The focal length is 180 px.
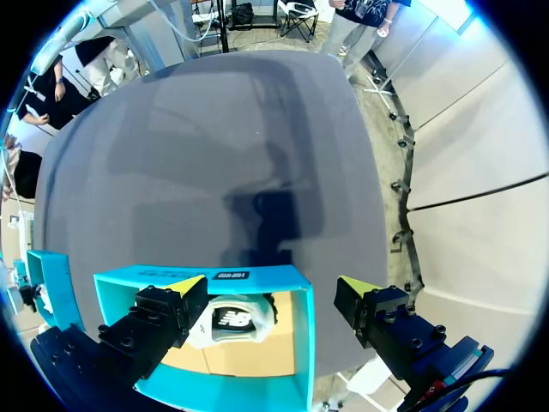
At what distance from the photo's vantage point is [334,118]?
401mm

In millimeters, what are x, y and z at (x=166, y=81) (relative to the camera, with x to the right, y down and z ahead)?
(-338, -406, 394)

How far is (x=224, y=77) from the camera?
402 millimetres

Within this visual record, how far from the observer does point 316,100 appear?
0.406 meters

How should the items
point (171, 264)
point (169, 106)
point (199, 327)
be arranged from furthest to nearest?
1. point (169, 106)
2. point (171, 264)
3. point (199, 327)

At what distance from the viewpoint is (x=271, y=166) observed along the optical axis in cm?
37.3

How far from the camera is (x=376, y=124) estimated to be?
1.283m

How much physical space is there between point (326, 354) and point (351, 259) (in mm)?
250

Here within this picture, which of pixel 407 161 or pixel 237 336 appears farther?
pixel 407 161

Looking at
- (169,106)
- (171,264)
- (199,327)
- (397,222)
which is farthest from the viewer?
(397,222)

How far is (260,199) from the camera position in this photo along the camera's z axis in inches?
14.28

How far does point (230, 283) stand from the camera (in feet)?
0.745

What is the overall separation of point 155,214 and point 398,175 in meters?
1.597

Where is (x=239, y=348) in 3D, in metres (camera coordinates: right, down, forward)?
(-0.074, 0.305, 0.311)

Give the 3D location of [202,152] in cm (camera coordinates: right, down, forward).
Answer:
(-15.9, -12.8, 36.9)

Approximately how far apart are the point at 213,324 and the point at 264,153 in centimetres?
35.3

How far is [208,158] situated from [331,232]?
1.004 ft

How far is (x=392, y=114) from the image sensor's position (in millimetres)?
1289

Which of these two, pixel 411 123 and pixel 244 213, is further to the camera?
pixel 411 123

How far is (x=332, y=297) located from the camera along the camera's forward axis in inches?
13.54

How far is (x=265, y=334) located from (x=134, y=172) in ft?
1.504

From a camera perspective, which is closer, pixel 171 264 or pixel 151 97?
pixel 171 264

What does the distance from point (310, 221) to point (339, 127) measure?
24.7 cm
